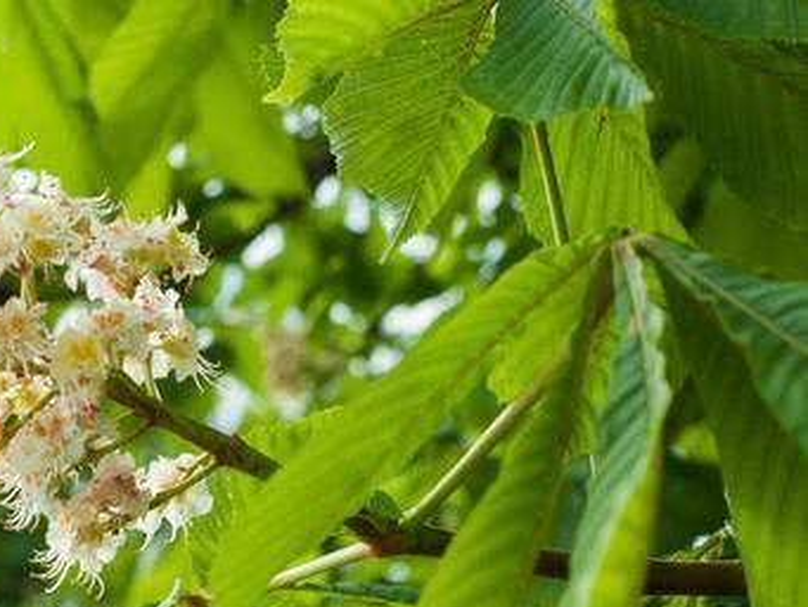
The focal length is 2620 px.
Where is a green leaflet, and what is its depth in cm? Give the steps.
Location: (377, 432)
Edge pixels: (212, 589), (595, 247)
Size in the image = √((595 - 212)² + (589 - 247)²) = 513 px
Physical size ≈ 12.9 cm
Depth = focal length × physical size / size in the image = 2620 × 12.9 / 513 = 65.9 cm
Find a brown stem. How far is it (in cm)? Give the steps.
Location: (193, 430)
Edge pixels: (110, 385), (271, 473)
Size in the image = √((271 - 110)² + (473 - 385)²) = 183 px
Physical size ≈ 5.0 cm
Depth = focal length × physical size / size in the image = 2620 × 5.0 / 183 = 71.6 cm
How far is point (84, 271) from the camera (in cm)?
79.0
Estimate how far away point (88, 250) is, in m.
0.794
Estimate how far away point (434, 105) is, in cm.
77.6
